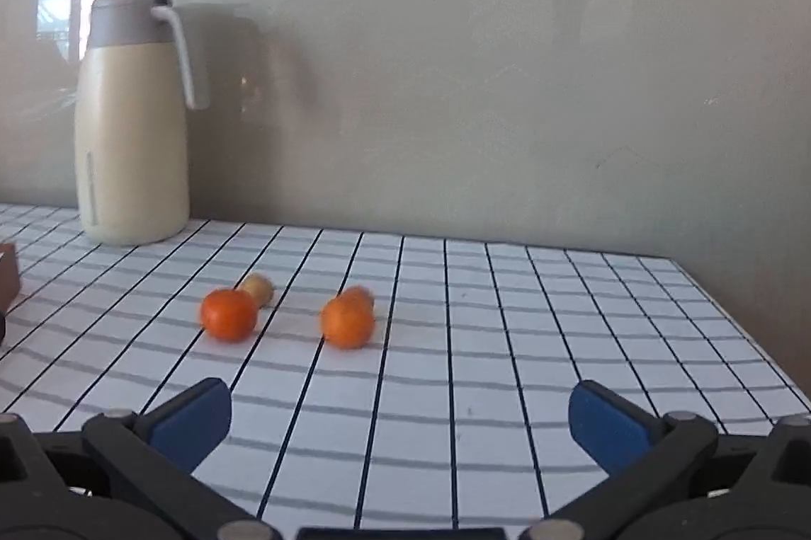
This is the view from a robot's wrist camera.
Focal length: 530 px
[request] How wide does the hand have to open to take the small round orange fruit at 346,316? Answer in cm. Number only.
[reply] 3.8
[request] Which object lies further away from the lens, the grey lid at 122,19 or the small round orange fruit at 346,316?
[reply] grey lid
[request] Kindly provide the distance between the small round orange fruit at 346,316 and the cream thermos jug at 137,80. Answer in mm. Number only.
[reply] 331
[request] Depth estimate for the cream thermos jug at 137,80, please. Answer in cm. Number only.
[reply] 46.5
